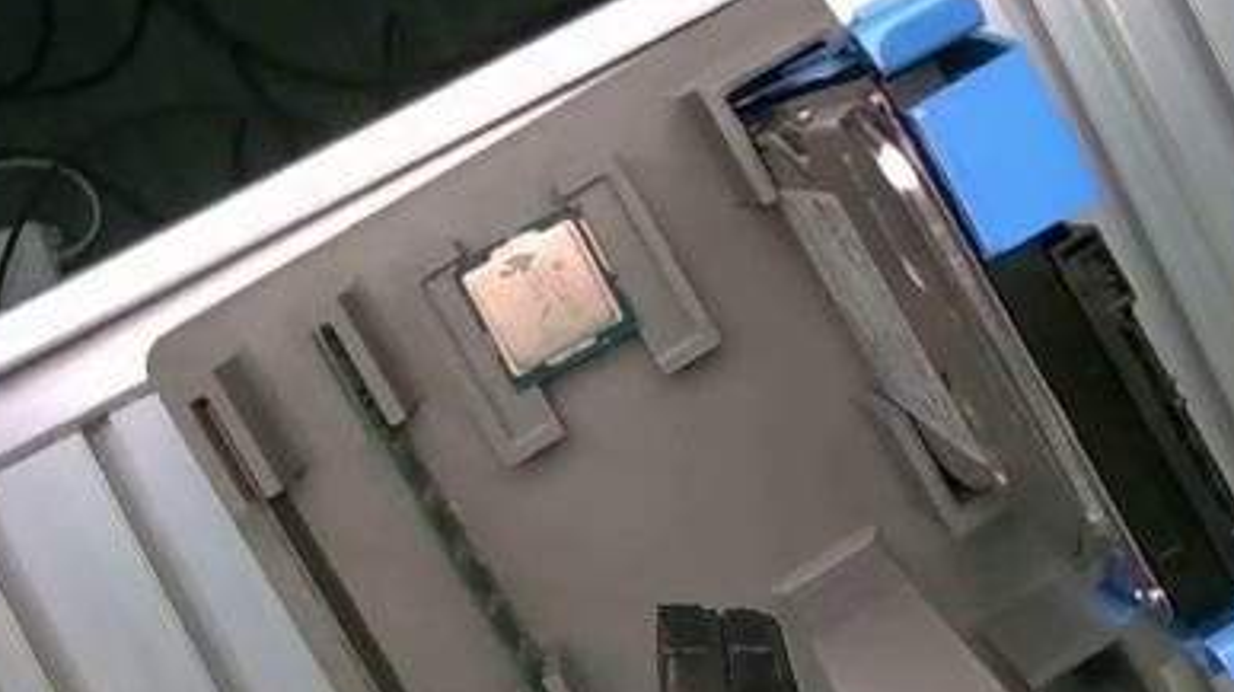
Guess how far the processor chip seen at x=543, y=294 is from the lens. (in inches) 13in
